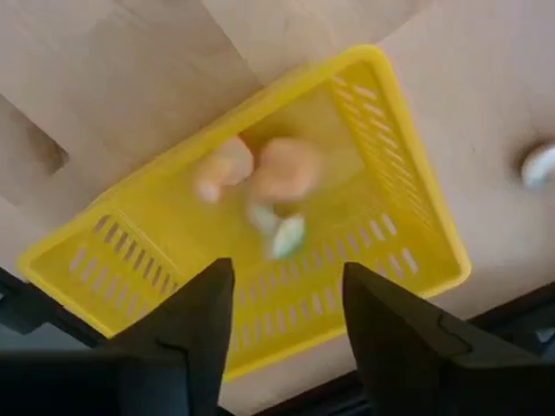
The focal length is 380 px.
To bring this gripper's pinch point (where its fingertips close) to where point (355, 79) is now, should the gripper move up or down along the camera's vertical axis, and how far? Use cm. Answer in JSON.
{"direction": "up", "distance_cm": 6.2}

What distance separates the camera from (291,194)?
0.187 metres

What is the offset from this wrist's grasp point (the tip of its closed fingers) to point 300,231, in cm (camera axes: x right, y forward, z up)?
(0.6, 8.1, 0.7)

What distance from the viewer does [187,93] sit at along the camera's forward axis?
0.163 metres

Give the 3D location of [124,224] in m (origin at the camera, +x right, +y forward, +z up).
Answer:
(-0.079, 0.191, -0.009)

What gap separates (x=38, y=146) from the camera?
16.9 centimetres

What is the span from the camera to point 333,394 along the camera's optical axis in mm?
285

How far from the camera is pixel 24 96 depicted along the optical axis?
156 mm

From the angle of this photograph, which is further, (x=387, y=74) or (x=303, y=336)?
(x=303, y=336)

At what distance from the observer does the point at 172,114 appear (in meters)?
0.167

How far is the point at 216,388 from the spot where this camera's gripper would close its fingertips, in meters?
0.039

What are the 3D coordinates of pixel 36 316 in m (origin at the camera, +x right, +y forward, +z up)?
(-0.149, 0.223, -0.067)

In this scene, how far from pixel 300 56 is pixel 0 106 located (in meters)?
0.132

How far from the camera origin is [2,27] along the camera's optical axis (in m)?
0.142

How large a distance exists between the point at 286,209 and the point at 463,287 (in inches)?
5.19

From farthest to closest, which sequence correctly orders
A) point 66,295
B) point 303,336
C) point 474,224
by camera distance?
point 474,224 > point 303,336 > point 66,295

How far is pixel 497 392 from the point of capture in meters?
0.050

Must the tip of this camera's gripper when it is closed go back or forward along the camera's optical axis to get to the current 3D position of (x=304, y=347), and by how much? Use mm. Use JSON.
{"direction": "forward", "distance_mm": 66}

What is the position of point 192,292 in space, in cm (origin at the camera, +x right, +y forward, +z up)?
(-1.8, 8.0, -1.8)

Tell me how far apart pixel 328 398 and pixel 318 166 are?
19.3 cm

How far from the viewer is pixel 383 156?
15.5cm

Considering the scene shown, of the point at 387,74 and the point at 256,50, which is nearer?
the point at 387,74

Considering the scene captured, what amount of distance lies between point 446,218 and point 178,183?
0.120 meters

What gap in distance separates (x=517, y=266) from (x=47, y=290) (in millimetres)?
258

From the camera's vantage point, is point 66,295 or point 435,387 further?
point 66,295

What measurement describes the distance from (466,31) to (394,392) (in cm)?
15.1

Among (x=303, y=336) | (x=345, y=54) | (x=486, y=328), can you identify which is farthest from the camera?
(x=486, y=328)
